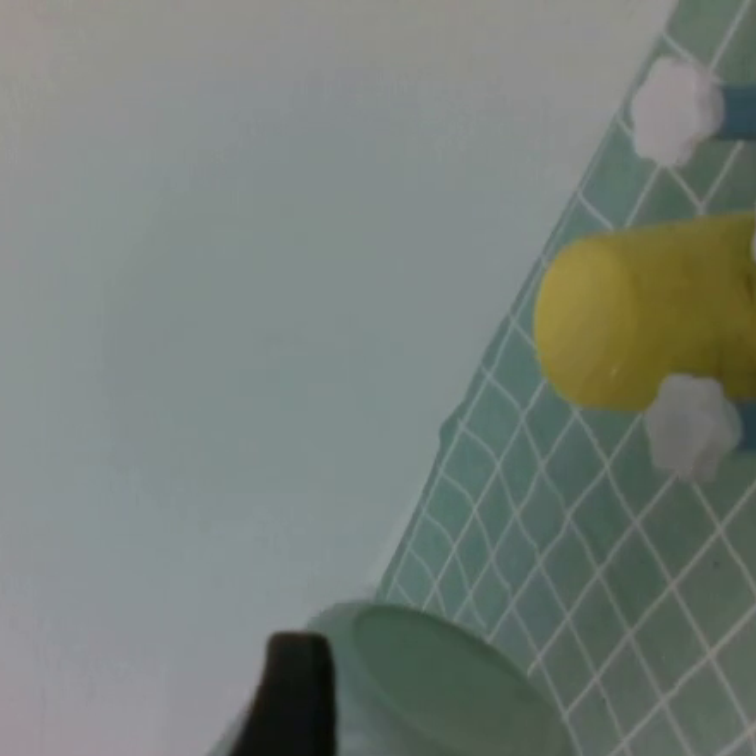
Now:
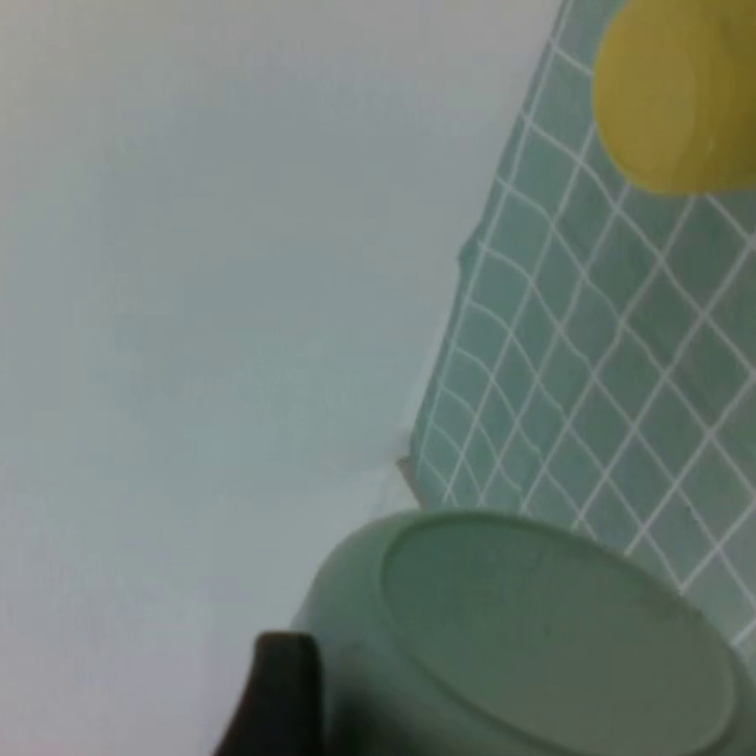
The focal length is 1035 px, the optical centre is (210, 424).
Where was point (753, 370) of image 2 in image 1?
[671, 580]
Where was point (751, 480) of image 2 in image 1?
[660, 683]
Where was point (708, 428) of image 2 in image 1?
[629, 629]
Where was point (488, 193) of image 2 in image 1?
[472, 379]
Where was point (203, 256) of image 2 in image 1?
[203, 386]
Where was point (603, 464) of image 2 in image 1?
[538, 647]
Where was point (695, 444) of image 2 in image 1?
[616, 641]
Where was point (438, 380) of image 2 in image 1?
[407, 542]
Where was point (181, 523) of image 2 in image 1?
[141, 630]
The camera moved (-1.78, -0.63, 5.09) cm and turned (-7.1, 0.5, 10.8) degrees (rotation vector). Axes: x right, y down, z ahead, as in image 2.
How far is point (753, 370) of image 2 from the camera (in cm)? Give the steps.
In image 1: (671, 580)
Lens distortion: small
Corrected for the turn = (671, 580) rotated by (7.1, -0.5, -10.8) degrees = (667, 364)
Disparity in x = 667 - 753 = -86 px
Pixels from centre = 667 - 210 = 457 px
Depth = (focal length * move right - pixels from centre * move ahead) / disparity = (1035 * (-1.78) - 457 * 5.09) / (-86) = (-1842.3 - 2326.13) / (-86) = -4168.43 / (-86) = 48.5 cm
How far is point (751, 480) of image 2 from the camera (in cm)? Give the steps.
In image 1: (660, 683)
Lens distortion: small
Corrected for the turn = (660, 683) rotated by (7.1, -0.5, -10.8) degrees = (669, 465)
Disparity in x = 669 - 751 = -82 px
Pixels from centre = 669 - 210 = 459 px
Depth = (focal length * move right - pixels from centre * move ahead) / disparity = (1035 * (-1.78) - 459 * 5.09) / (-82) = (-1842.3 - 2336.31) / (-82) = -4178.61 / (-82) = 51.0 cm
